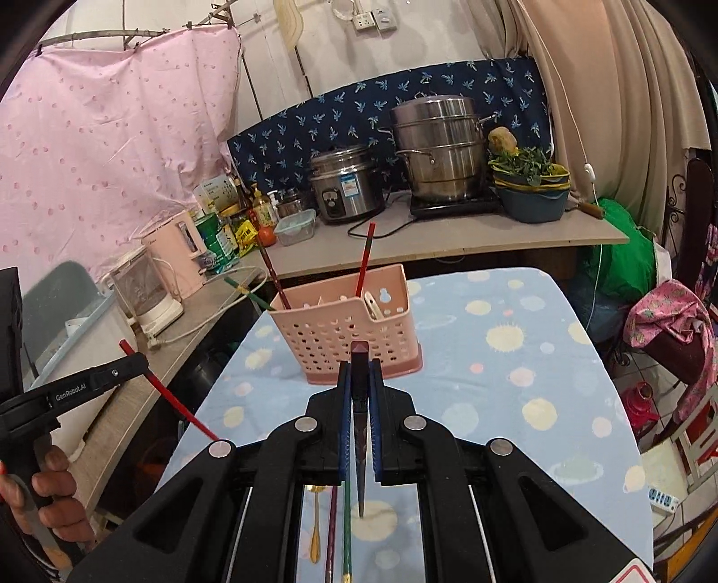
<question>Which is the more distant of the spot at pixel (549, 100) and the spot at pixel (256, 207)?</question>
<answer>The spot at pixel (256, 207)</answer>
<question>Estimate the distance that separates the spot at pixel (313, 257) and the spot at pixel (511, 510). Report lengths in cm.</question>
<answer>77.8 cm</answer>
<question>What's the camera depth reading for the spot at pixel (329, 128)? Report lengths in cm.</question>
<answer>101.1 cm</answer>
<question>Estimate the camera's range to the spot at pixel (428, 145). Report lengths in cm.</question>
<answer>67.5 cm</answer>
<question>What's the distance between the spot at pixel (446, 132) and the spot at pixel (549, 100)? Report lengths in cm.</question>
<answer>54.5 cm</answer>
